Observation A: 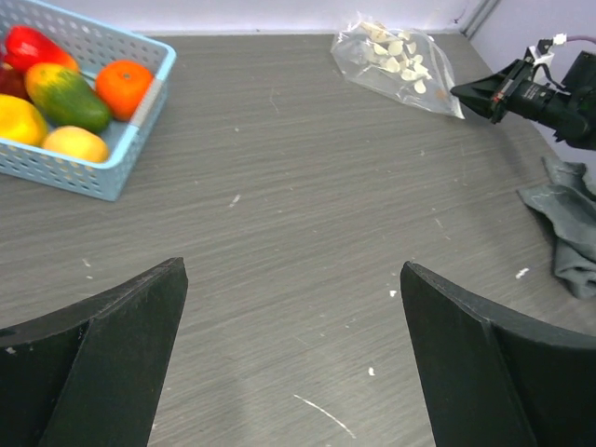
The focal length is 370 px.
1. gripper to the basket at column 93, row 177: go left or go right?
Should be left.
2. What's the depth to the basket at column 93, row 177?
The camera is 0.386 metres from the basket at column 93, row 177.
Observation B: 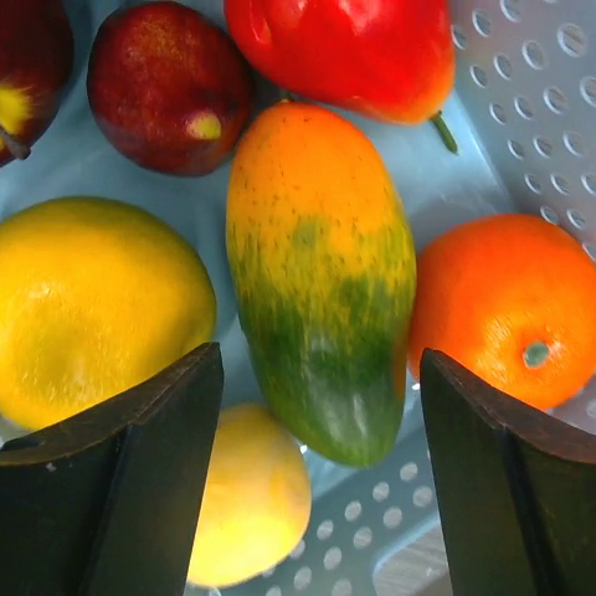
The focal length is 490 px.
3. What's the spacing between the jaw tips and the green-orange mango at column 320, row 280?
Approximately 0.028 metres.
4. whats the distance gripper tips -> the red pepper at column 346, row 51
roughly 0.086 metres
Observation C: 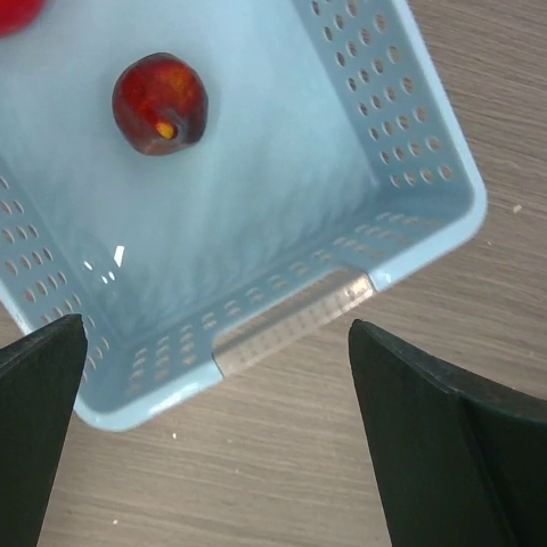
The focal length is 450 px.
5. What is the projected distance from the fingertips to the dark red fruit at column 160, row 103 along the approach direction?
Approximately 0.119 metres.
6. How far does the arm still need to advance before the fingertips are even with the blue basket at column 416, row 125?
0.109 metres along the approach axis.
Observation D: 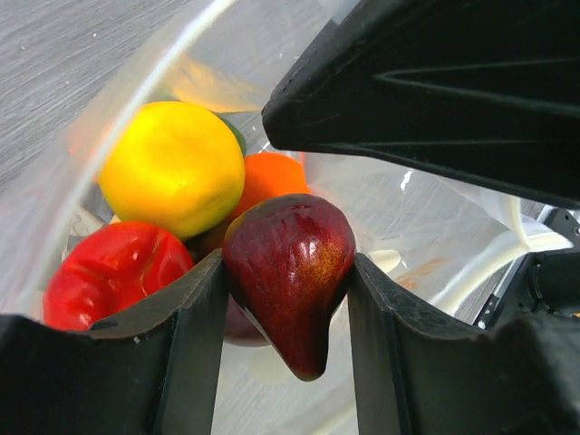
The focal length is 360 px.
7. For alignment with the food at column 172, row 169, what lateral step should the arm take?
About 0.055 metres left.
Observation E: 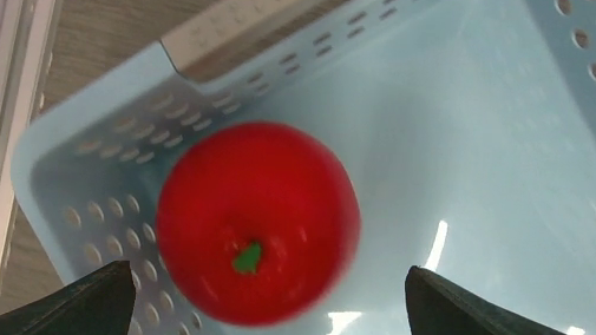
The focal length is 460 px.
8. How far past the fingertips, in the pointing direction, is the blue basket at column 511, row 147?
0.073 metres from the fingertips.
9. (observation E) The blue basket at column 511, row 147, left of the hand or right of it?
Pretty sure it's right.
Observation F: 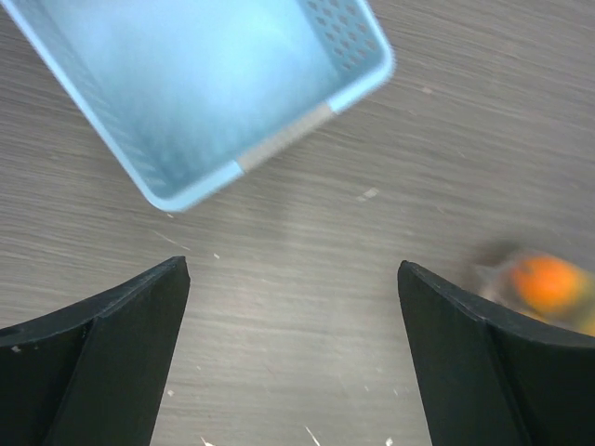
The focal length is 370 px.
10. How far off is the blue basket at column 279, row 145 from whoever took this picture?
The blue basket at column 279, row 145 sits about 0.260 metres away.
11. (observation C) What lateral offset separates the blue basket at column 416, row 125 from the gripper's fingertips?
I'd say 0.094 metres right.
